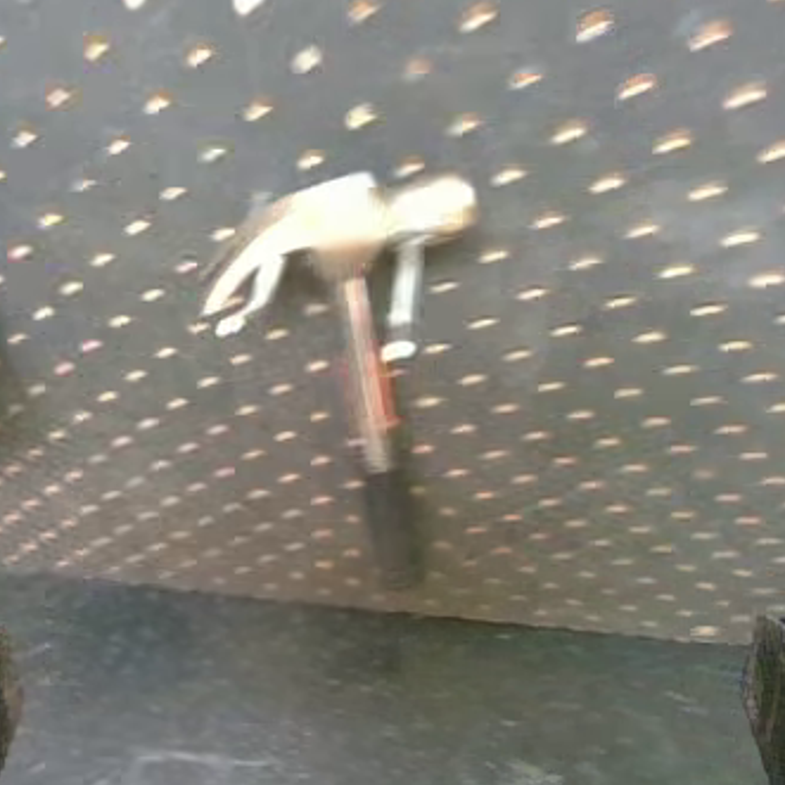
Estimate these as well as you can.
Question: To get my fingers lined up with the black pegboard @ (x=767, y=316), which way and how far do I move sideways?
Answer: Right by 10.9 cm

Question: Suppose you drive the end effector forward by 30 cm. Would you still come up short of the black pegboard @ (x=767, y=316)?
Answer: Nope

